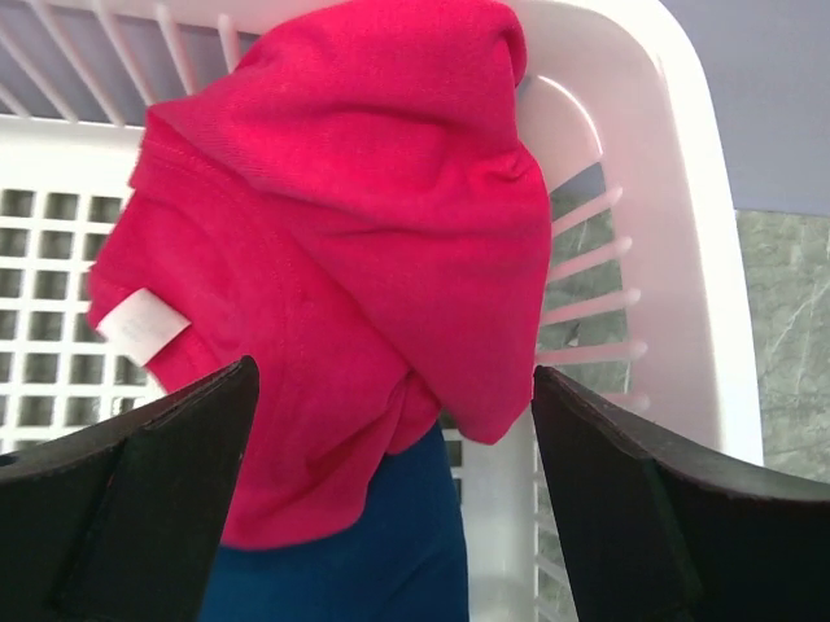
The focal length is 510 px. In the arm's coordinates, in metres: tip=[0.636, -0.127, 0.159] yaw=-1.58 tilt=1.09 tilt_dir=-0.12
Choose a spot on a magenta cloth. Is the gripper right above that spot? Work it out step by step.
Magenta cloth: at (339, 210)
Where the gripper would land: (376, 381)
Offset right in the picture ~ -0.017 m
Offset up in the picture ~ 0.058 m
Picture right, in the arm's axes = (cos(yaw), sin(yaw)) = (cos(-1.58), sin(-1.58)) = (-0.009, -1.000)
Picture up, in the arm's axes = (-sin(yaw), cos(yaw)) = (1.000, -0.009)
Move = offset right * picture right + offset up * picture up = -0.017 * (-0.009, -1.000) + 0.058 * (1.000, -0.009) = (0.058, 0.016) m
New position = tip + move = (0.636, -0.127) + (0.058, 0.016) = (0.694, -0.111) m
Length of the move = sqrt(0.058**2 + 0.016**2) = 0.060 m
Lined up (within 0.02 m)? 0.060 >= 0.02, so no
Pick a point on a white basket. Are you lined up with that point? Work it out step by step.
White basket: at (615, 93)
Where the gripper would land: (376, 381)
Offset right in the picture ~ 0.079 m
Offset up in the picture ~ 0.105 m
Picture right, in the arm's axes = (cos(yaw), sin(yaw)) = (cos(-1.58), sin(-1.58)) = (-0.009, -1.000)
Picture up, in the arm's axes = (-sin(yaw), cos(yaw)) = (1.000, -0.009)
Move = offset right * picture right + offset up * picture up = 0.079 * (-0.009, -1.000) + 0.105 * (1.000, -0.009) = (0.104, -0.080) m
New position = tip + move = (0.636, -0.127) + (0.104, -0.080) = (0.740, -0.207) m
Length of the move = sqrt(0.104**2 + (-0.080)**2) = 0.131 m
Lined up (within 0.02 m)? 0.131 >= 0.02, so no
